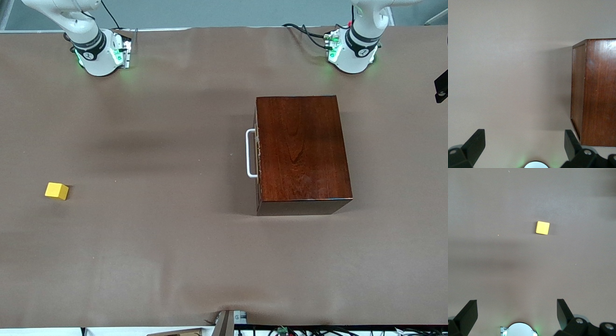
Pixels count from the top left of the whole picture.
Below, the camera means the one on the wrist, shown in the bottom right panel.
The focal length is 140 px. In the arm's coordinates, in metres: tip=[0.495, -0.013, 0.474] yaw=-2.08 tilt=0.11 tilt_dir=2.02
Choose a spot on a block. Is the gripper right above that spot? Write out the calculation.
Block: at (543, 228)
Where the gripper would land: (529, 244)
Error right in the picture ≈ 0.060 m
Error up in the picture ≈ 0.073 m
Picture right, in the arm's axes = (cos(yaw), sin(yaw)) = (cos(-2.08), sin(-2.08)) = (-0.487, -0.873)
Picture up, in the arm's axes = (-sin(yaw), cos(yaw)) = (0.873, -0.487)
Move = error right · picture right + error up · picture up = 0.060 · (-0.487, -0.873) + 0.073 · (0.873, -0.487) = (0.035, -0.088) m
New position = tip + move = (0.495, -0.013) + (0.035, -0.088) = (0.530, -0.101) m
Length of the move = √(0.035² + (-0.088)²) = 0.095 m
Lined up (within 0.02 m)? 0.095 ≥ 0.02, so no
